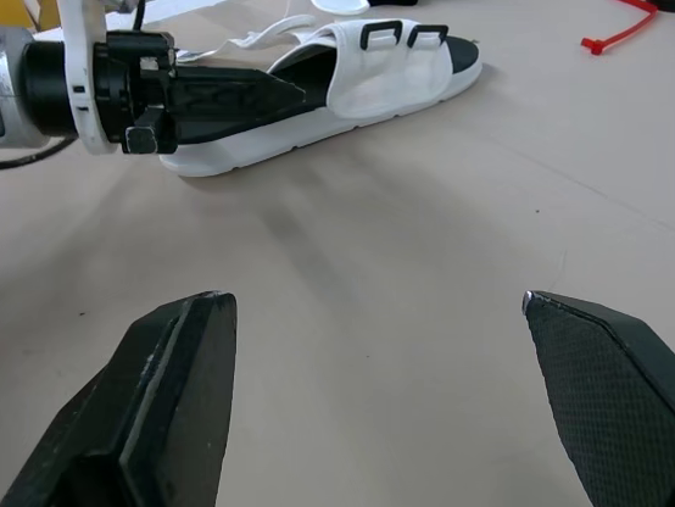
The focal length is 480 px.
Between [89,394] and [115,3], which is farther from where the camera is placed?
[115,3]

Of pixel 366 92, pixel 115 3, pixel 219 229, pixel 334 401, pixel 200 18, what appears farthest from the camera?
pixel 200 18

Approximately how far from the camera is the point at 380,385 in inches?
7.57

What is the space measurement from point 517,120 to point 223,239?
0.23 metres

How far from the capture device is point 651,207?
261 mm

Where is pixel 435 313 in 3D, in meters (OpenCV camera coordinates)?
(0.045, 0.028, 0.220)

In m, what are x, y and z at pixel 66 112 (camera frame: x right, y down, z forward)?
(-0.141, -0.073, 0.246)

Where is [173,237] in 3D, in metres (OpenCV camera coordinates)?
(-0.098, -0.010, 0.284)

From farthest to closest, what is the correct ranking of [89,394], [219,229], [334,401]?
[219,229]
[334,401]
[89,394]

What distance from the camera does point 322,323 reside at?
0.22m

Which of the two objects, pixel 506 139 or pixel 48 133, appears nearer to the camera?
pixel 48 133

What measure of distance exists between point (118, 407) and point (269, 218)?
0.23 m

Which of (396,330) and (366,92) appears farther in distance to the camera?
(366,92)

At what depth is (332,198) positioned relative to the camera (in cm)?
29.7

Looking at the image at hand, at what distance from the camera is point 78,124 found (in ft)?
0.80

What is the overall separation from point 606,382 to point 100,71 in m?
0.25

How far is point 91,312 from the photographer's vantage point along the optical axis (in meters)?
0.24

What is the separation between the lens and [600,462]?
0.244 feet

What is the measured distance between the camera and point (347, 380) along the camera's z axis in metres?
0.20

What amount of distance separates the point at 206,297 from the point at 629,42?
48.7cm

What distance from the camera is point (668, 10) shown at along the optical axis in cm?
47.2

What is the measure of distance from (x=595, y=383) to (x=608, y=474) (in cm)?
1.4

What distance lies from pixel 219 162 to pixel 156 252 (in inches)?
3.18
